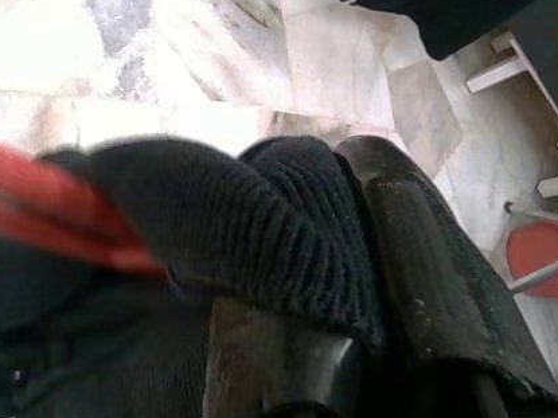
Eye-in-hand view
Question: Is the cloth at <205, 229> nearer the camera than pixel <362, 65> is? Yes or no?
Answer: Yes.

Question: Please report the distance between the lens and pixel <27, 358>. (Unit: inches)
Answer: Approximately 5.6in.

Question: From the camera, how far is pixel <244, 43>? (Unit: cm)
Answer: The depth is 103.4cm.

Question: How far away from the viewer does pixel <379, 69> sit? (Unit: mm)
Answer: Looks like 1259mm.

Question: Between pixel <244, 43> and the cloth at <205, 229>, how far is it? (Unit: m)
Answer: approx 1.025m

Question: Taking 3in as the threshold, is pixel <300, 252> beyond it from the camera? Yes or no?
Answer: No.

